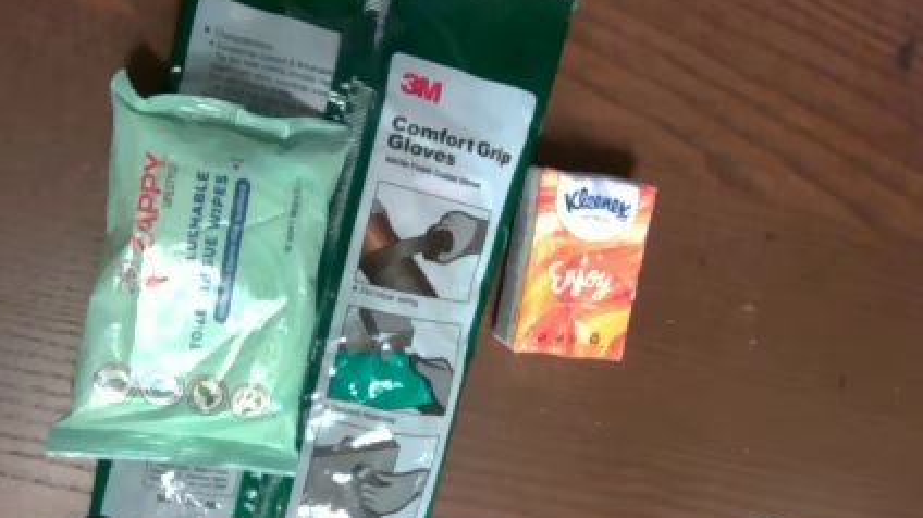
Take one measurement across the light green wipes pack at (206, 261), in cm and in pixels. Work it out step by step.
Real size ~ 12.4 cm
Edges: (172, 460), (234, 104)
Apparent size = sqrt((234 - 172)**2 + (460 - 104)**2) = 361 px
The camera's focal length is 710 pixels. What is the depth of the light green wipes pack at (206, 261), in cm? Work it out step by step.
Distance = focal length * real size / apparent size = 710 * 12.4 / 361 = 24.4 cm
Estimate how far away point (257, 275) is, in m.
0.237
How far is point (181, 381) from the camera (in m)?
0.242
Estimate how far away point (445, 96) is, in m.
0.261
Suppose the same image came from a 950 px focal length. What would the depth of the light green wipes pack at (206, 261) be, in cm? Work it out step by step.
Distance = focal length * real size / apparent size = 950 * 12.4 / 361 = 32.6 cm
